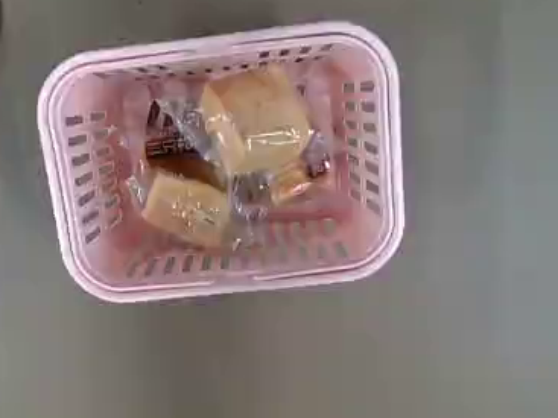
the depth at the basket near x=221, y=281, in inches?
About 18.6 in.

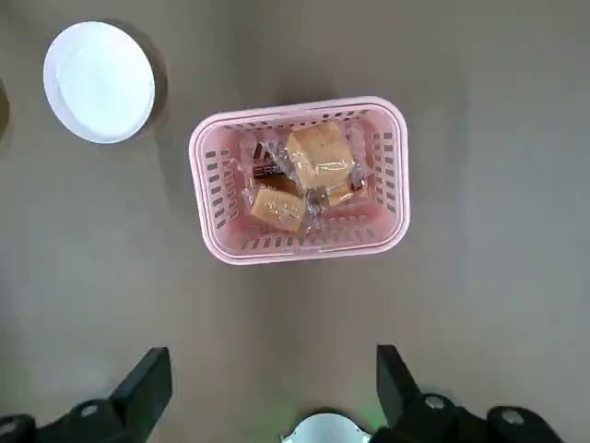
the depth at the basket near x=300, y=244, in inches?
About 20.1 in.

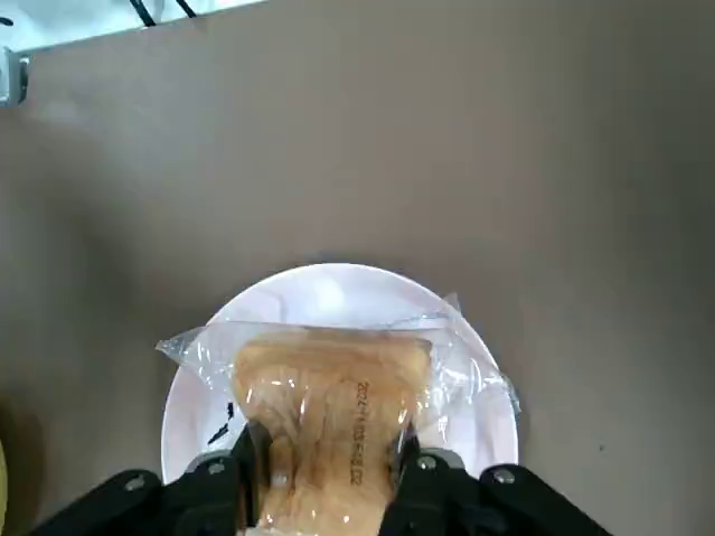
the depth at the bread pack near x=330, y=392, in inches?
About 5.9 in.

